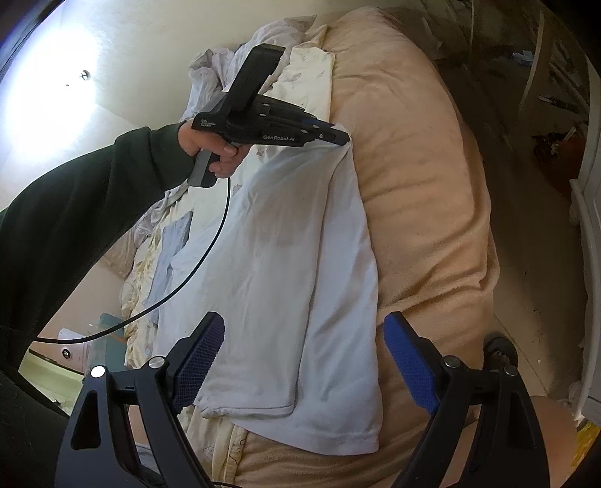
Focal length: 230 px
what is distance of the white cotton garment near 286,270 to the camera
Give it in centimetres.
24.0 cm

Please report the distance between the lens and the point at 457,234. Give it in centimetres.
16.7 cm

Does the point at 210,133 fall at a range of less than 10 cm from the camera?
no

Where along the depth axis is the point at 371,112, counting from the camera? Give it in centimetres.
25.6 cm

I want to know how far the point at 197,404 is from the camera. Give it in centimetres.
25.0 cm

